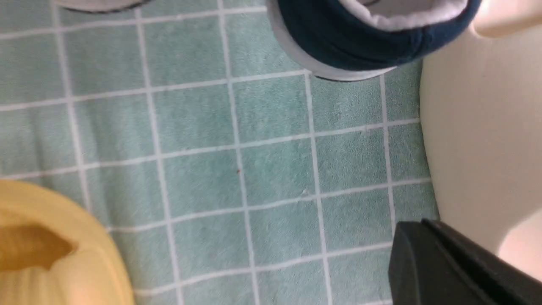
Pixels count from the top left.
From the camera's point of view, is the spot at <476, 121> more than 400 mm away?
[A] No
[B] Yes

[A] No

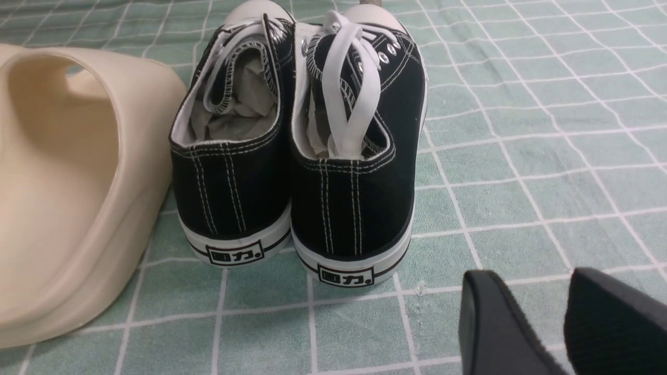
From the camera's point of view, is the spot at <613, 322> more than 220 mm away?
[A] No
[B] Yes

[A] No

